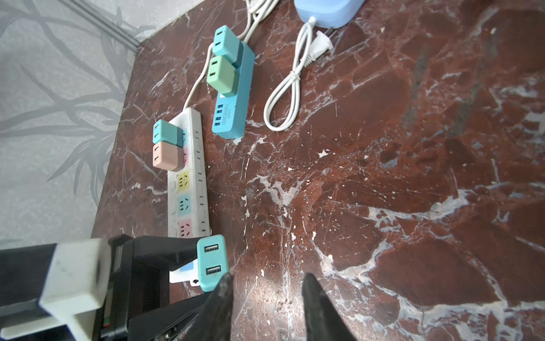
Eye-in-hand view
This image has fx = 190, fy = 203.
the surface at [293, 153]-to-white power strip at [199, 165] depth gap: 3.2 inches
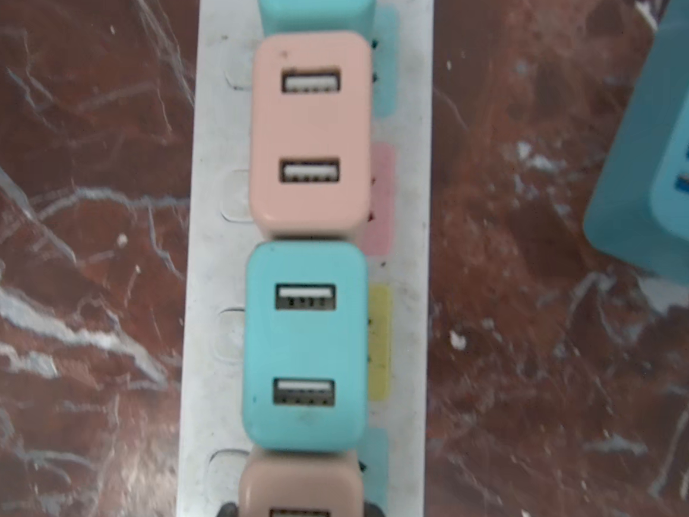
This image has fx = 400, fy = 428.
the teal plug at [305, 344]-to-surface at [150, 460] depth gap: 2.6 inches
